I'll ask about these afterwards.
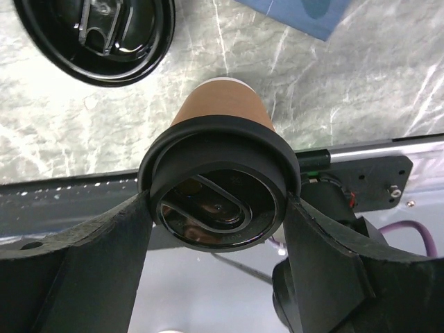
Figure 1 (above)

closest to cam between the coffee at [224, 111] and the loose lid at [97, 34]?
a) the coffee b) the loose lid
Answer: a
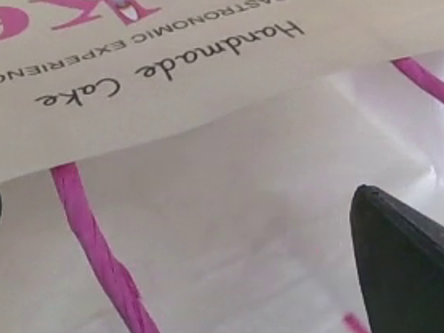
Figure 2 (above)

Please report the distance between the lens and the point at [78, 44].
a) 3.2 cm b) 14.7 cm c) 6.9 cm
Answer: b
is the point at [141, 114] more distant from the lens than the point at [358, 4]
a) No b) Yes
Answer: a
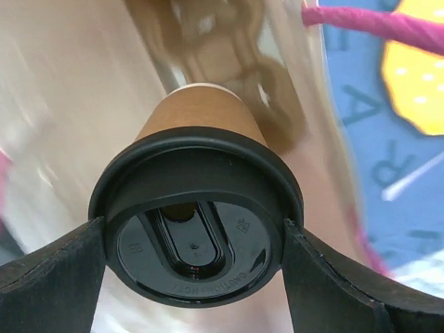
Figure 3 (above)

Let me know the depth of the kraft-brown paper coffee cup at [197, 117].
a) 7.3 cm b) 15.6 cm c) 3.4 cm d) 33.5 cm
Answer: b
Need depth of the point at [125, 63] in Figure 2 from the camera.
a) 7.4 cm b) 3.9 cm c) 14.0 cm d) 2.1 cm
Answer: c
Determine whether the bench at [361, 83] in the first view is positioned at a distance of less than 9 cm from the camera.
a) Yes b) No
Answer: b
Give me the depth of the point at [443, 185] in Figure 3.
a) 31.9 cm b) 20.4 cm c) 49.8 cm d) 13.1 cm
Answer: c
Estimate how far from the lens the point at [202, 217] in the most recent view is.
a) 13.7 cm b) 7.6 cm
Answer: a
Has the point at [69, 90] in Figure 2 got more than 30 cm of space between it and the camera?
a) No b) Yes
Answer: a
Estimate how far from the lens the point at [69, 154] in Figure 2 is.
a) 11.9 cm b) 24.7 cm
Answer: a
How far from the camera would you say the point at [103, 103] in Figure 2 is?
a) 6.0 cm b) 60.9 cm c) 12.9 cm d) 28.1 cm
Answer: c
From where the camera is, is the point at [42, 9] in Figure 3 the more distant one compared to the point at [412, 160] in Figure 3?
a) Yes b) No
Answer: b
